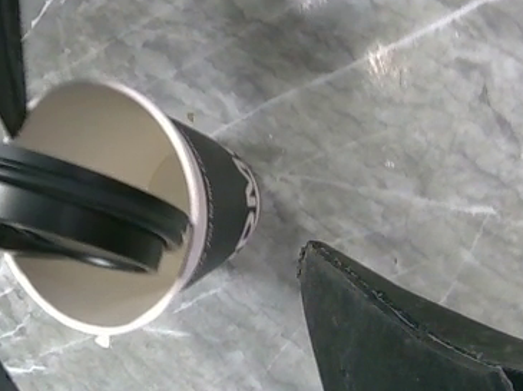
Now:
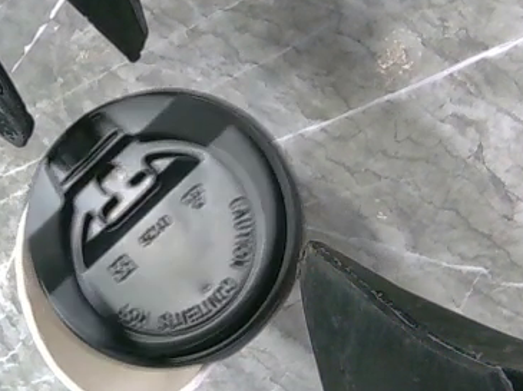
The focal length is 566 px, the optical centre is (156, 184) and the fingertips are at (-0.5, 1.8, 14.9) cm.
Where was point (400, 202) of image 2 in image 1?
[407, 149]
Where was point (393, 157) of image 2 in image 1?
[399, 105]
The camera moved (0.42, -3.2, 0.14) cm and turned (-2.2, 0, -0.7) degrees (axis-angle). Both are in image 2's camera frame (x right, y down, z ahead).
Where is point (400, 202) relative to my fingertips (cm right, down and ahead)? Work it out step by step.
Match in image 1: (407, 149)
Lens distortion: small
Corrected for the turn = (407, 149) rotated by (2.2, 0, 0.7) degrees = (408, 130)
Parallax in y = 130 - 202 = -72 px
Pixels from centre = 130 - 184 = -54 px
Depth = (focal length * move down - pixels from centre * move ahead) / parallax = (566 * (-3.2) - (-54) * 0.14) / (-72) = (-1811.2 - (-7.56)) / (-72) = -1803.64 / (-72) = 25.1 cm
Right of the camera = (x - centre x) * depth / focal length = (400 - 156) * 25.1 / 566 = 10.8 cm
Down from the camera = (y - centre y) * depth / focal length = (202 - 184) * 25.1 / 566 = 0.8 cm
Offset = (right, down, depth) - fingertips = (10.8, 0.8, 25.1) - (-0.5, 1.8, 14.9) = (11.3, -1.0, 10.2) cm
Between the fingers? no
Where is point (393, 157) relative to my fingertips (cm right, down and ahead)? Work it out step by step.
Match in image 1: (399, 105)
Lens distortion: small
Corrected for the turn = (399, 105) rotated by (2.2, 0, 0.7) degrees = (402, 86)
Parallax in y = 86 - 157 = -71 px
Pixels from centre = 86 - 184 = -98 px
Depth = (focal length * move down - pixels from centre * move ahead) / parallax = (566 * (-3.2) - (-98) * 0.14) / (-71) = (-1811.2 - (-13.72)) / (-71) = -1797.48 / (-71) = 25.3 cm
Right of the camera = (x - centre x) * depth / focal length = (393 - 156) * 25.3 / 566 = 10.6 cm
Down from the camera = (y - centre y) * depth / focal length = (157 - 184) * 25.3 / 566 = -1.2 cm
Offset = (right, down, depth) - fingertips = (10.6, -1.2, 25.3) - (-0.5, 1.8, 14.9) = (11.1, -3.0, 10.4) cm
Between the fingers? no
